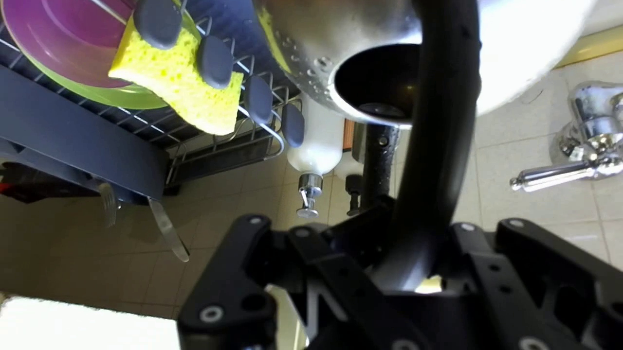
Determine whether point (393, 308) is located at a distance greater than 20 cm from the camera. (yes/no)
no

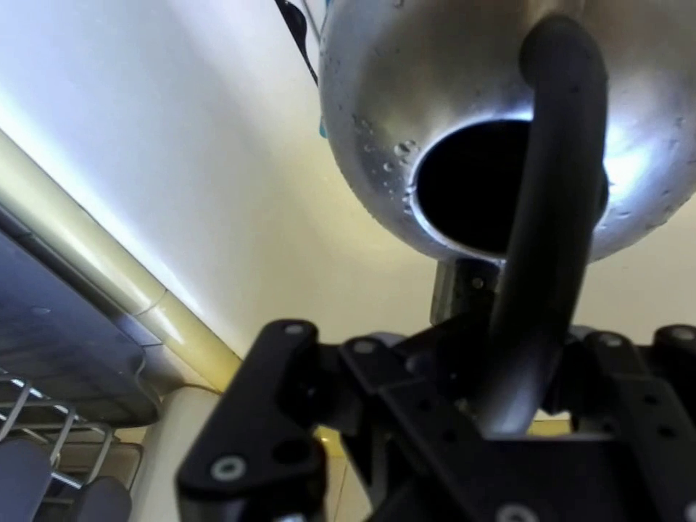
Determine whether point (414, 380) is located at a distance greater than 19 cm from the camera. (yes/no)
no

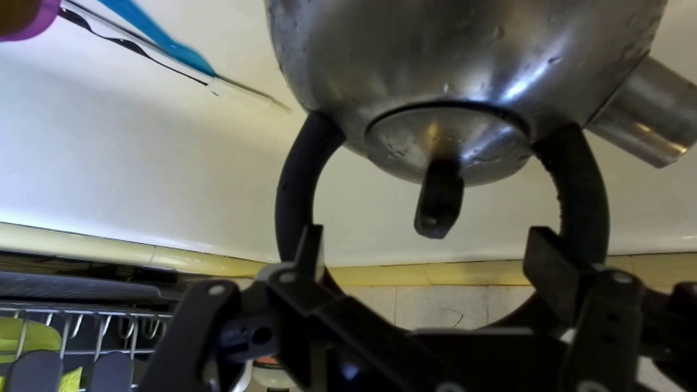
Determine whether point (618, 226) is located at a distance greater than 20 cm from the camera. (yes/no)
yes

